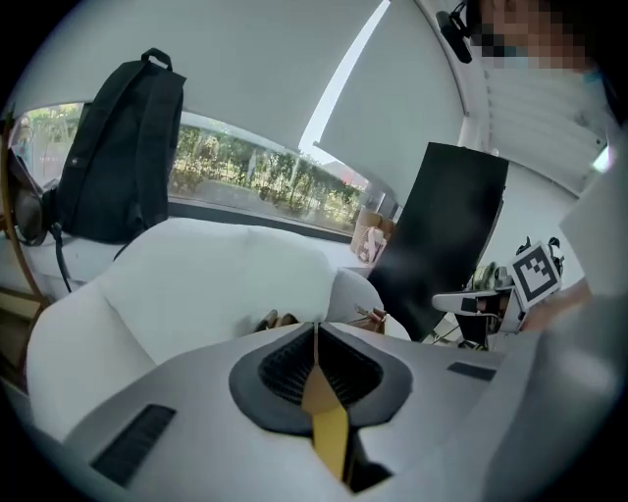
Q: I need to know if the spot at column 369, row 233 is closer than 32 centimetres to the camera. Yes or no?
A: No
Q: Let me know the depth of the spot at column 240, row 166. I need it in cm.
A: Roughly 55.7 centimetres.
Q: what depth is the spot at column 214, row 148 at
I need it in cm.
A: I'd say 46.3 centimetres.
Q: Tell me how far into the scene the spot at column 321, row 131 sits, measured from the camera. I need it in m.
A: I'd say 0.487 metres.
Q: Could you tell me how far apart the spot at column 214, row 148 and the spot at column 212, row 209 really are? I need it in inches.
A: Somewhere around 10.1 inches.
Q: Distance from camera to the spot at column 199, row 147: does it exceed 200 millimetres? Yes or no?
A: Yes
